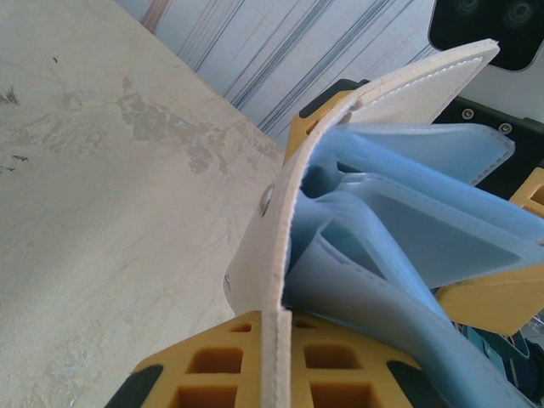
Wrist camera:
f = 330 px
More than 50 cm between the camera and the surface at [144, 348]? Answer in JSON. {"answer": false}
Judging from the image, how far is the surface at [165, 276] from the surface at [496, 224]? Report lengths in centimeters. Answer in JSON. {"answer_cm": 31.0}
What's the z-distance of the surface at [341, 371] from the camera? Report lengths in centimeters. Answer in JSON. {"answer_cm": 6.0}
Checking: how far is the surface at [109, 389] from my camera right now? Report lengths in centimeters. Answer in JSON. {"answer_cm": 25.5}
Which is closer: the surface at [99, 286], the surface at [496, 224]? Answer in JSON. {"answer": "surface at [496, 224]"}
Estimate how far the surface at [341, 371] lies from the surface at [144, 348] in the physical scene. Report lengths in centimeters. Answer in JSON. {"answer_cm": 27.6}
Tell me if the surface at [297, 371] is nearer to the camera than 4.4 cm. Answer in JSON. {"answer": false}
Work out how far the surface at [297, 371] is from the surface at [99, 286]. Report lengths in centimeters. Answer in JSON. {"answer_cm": 28.2}
